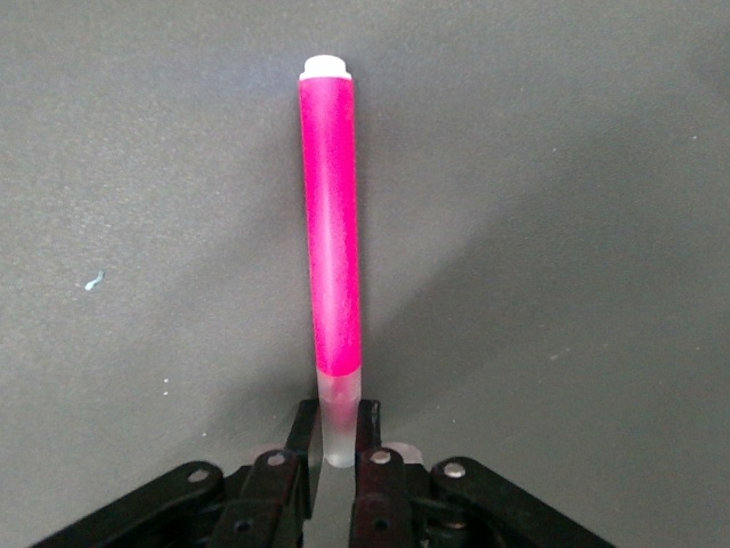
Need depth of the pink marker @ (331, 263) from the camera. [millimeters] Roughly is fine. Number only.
137
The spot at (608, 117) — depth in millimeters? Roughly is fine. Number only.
149
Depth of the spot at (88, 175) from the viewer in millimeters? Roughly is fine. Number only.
137
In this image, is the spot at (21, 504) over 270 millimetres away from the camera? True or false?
False.
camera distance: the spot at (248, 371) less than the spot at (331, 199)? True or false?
False.
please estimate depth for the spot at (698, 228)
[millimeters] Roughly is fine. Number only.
162
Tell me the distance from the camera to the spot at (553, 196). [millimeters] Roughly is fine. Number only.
154
